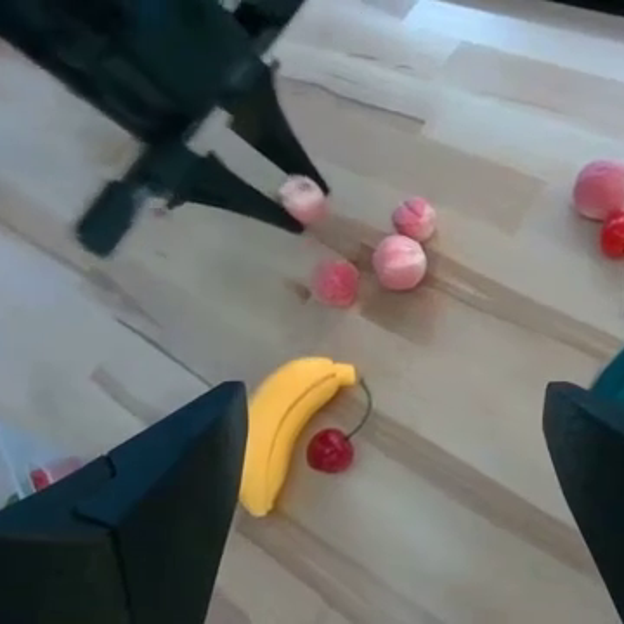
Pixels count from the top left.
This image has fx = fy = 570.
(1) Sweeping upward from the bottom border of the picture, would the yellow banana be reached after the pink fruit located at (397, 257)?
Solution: No
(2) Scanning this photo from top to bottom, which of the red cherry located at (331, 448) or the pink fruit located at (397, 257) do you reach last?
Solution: The red cherry
